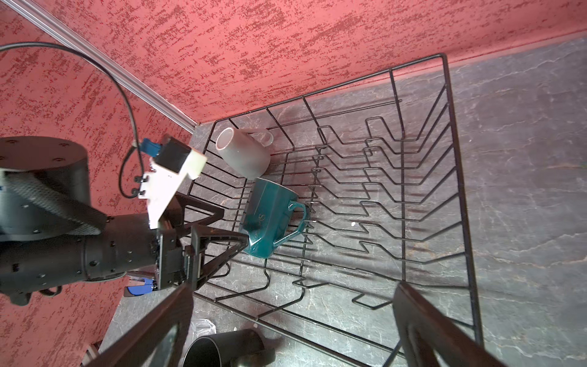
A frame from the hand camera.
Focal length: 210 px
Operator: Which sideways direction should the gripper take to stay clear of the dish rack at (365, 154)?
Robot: left
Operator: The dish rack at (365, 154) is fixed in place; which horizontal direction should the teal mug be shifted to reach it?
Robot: right
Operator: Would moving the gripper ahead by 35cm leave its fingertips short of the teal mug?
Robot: no
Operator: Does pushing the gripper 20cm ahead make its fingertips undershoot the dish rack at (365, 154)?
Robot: yes
